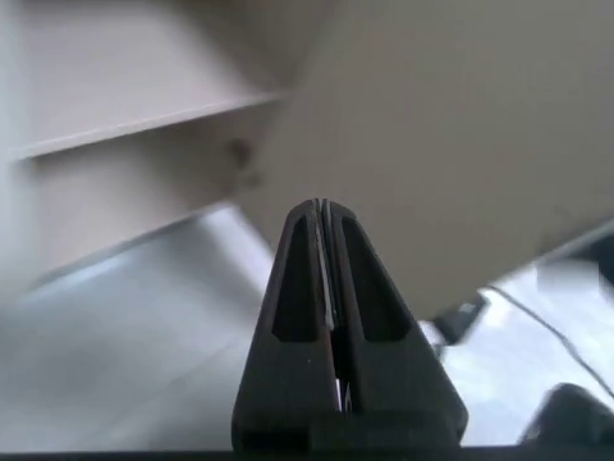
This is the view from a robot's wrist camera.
Q1. How much larger is the depth of the point at [108, 194] than that of the point at [516, 41]? Answer in cm. Return JSON.
A1. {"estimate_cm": 28.9}

Q2. For this photo, is the point at [385, 59] or the point at [125, 177] closer to the camera? Return JSON.
A2. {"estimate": "point at [385, 59]"}

Q3. So how far away from us is the point at [418, 204] in this picture? Answer in cm. Return JSON.
A3. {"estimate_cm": 58.4}

Q4. Estimate the camera's range to the point at [344, 69]. Answer in cm. Return JSON.
A4. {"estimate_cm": 56.0}

Q5. how far away is the point at [344, 69] from the point at [108, 194]
Answer in cm. Return JSON.
A5. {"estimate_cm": 46.0}

Q6. What is the depth value of the point at [27, 370]? Answer in cm. Return JSON.
A6. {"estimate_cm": 63.6}

